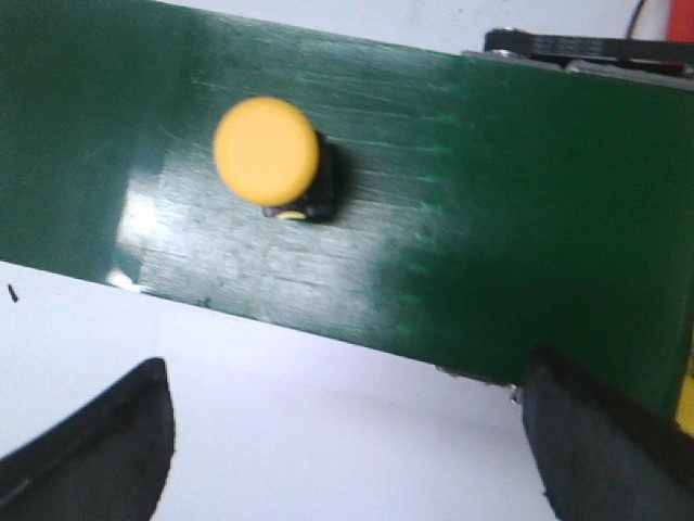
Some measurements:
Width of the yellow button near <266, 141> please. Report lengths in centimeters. For the yellow button near <266, 141>, the width is 3.7 centimeters.
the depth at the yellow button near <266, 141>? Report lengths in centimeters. The depth of the yellow button near <266, 141> is 18.6 centimeters.
